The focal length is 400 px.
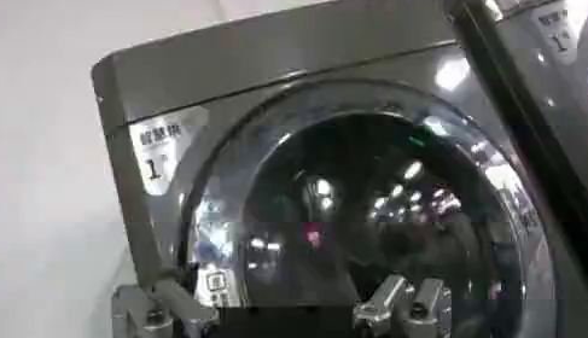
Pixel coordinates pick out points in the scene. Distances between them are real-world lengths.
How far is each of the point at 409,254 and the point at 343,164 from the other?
0.178 m

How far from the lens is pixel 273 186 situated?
605 millimetres

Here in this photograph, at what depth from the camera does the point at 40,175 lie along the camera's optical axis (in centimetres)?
124.2

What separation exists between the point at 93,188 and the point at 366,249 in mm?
996

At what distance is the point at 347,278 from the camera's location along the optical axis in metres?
0.620

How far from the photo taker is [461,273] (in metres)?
0.649

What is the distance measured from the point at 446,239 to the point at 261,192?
31.4cm

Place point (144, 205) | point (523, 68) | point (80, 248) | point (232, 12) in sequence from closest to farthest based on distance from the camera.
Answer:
point (144, 205) → point (523, 68) → point (80, 248) → point (232, 12)

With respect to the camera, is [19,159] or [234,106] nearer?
[234,106]

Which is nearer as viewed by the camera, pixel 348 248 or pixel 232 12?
pixel 348 248

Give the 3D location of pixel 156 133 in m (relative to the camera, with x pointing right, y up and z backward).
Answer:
(-0.214, 0.055, -0.603)

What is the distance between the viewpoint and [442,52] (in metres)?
0.754

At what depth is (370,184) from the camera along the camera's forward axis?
674mm

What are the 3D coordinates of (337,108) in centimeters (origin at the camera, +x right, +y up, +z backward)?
(6.6, 9.5, -63.3)

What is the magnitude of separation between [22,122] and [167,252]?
42.72 inches

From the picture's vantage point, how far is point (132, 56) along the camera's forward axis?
0.635 m

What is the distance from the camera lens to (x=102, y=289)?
3.851 feet

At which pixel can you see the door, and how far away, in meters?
[379, 229], 0.659 meters
